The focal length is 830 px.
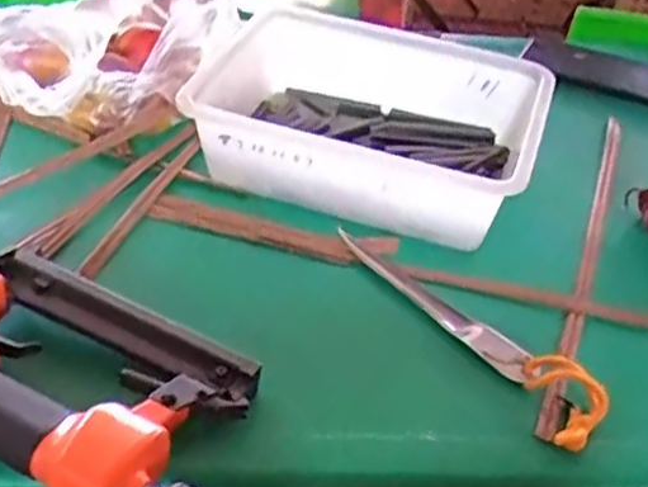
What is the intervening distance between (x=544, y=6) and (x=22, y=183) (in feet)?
5.11

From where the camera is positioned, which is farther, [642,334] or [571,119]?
[571,119]

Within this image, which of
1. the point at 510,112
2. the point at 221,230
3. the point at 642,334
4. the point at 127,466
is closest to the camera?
the point at 127,466

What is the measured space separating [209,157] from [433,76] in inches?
8.48

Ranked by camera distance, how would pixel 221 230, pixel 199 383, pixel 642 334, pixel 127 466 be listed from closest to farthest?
pixel 127 466, pixel 199 383, pixel 642 334, pixel 221 230

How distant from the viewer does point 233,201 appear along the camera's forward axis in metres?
0.65

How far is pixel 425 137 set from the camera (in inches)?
28.45

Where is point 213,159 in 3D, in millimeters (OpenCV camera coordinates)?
(-86, -66, 646)

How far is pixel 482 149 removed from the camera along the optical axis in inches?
27.89

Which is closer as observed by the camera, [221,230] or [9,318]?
[9,318]

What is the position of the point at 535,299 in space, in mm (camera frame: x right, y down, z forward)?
(149, 40, 580)

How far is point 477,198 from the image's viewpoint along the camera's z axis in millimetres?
573

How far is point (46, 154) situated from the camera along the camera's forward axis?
2.194 feet

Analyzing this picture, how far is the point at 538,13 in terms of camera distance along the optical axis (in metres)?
1.92

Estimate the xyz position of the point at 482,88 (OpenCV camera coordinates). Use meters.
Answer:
(0.138, -0.135, 0.718)

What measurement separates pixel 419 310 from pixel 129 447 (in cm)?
22.5

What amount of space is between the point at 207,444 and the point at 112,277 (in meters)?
0.18

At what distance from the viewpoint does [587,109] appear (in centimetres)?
73.5

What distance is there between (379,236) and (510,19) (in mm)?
1527

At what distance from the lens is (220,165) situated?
0.65 meters

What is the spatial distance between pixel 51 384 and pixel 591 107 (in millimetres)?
518

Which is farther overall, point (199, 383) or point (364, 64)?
point (364, 64)

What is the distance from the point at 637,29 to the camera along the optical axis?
86.8cm
